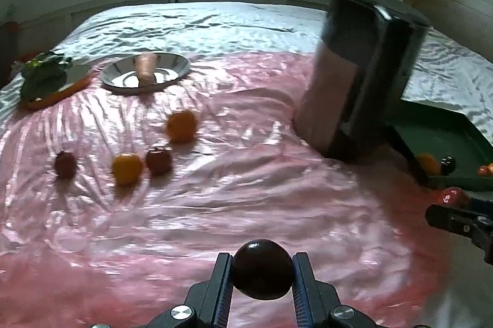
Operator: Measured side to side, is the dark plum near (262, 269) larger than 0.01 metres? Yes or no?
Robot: yes
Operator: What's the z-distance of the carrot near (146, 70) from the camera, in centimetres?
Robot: 42
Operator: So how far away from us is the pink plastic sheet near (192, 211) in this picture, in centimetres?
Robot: 25
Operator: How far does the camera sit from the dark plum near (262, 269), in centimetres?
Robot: 10
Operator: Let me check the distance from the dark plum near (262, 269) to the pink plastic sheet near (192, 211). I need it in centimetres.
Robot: 16
